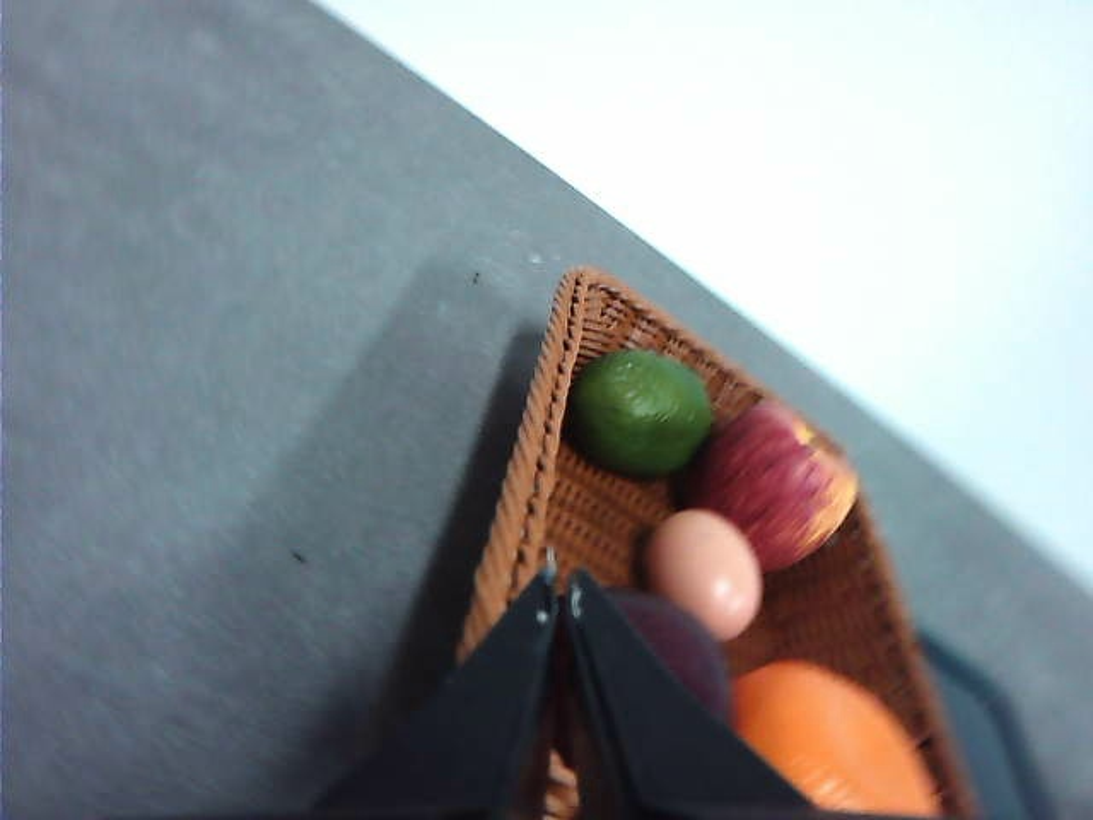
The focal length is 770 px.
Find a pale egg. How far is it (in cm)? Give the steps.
Position in the image: (701, 574)
Edges: (656, 532), (759, 605)
Size in pixels = sqrt((759 - 656)^2 + (605 - 532)^2) = 126 px
Real size: about 4.9 cm
Depth = focal length * real size / size in pixels = 770 * 4.9 / 126 = 29.9 cm
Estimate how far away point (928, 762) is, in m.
0.281
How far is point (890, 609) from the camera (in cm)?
34.1
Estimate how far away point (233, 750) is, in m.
0.195
